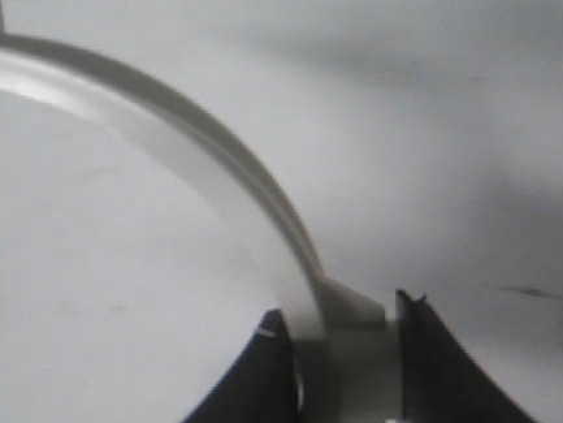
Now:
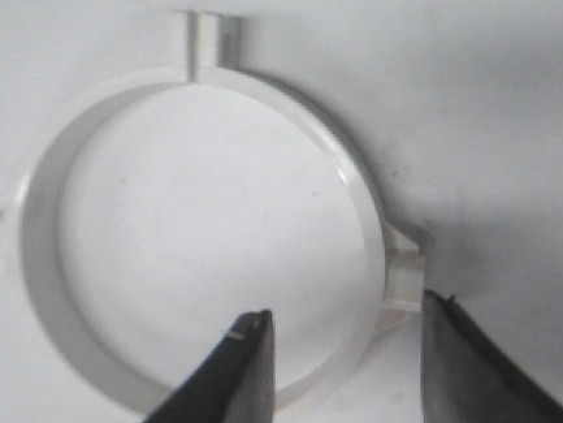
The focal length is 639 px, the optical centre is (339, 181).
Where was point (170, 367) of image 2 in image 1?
out of view
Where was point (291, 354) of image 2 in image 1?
[31, 252]
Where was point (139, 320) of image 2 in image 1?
out of view
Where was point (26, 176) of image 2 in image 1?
out of view
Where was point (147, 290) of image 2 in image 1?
out of view
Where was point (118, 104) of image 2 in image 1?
out of view
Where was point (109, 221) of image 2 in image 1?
out of view
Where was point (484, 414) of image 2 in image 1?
on the gripper
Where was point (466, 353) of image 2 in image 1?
on the gripper
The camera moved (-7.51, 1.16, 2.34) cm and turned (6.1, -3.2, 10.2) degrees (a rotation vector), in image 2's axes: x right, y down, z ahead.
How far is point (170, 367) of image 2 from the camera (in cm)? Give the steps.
Match in image 1: out of view, so can't triangulate
Depth ≈ 21.9 cm
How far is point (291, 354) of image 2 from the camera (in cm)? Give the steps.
Match in image 1: (31, 252)
Lens distortion: small
With the camera's turn undone = (31, 252) rotated by (-6.1, 3.2, -10.2) degrees = (91, 370)
Shift in x = 91 − 291 = -200 px
Pixels from centre = 91 − 339 = -248 px
Depth = (focal length × move right − pixels from centre × move ahead) ÷ shift = (639 × (-7.51) − (-248) × 2.34) ÷ (-200) = (-4798.89 − (-580.32)) ÷ (-200) = -4218.57 ÷ (-200) = 21.1 cm
